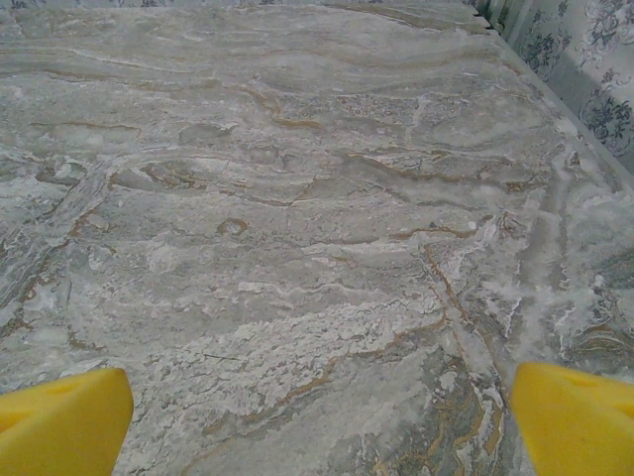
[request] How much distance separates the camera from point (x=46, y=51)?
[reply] It's roughly 28.9 cm from the lens.
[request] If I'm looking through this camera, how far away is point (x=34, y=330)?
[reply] It's 15.7 cm away.
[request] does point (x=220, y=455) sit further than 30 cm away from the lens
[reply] no
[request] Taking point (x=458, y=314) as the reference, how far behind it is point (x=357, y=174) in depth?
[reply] Point (x=357, y=174) is farther by 5.3 cm.
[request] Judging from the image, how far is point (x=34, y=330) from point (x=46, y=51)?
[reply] That's roughly 24.0 cm.
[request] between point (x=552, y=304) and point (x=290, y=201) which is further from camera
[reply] Point (x=290, y=201), I'd say.
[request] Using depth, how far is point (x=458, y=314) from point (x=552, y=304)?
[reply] I'd say 4.6 cm.
